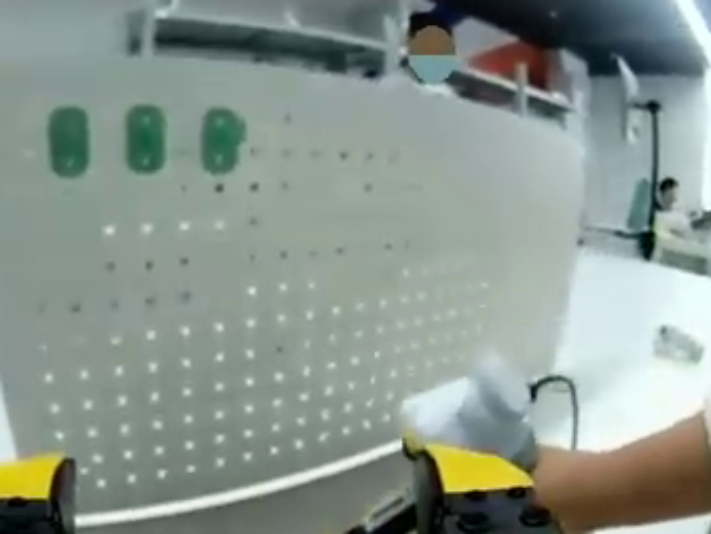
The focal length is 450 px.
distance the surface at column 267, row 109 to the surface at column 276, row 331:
171 millimeters.
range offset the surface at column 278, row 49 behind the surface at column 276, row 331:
2252 millimeters.
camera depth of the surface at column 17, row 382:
238 millimeters.
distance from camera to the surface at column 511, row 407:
225 millimeters.
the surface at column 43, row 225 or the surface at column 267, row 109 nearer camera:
The surface at column 43, row 225.
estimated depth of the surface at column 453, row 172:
432 millimeters.
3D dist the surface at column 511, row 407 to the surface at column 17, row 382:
313 millimeters.
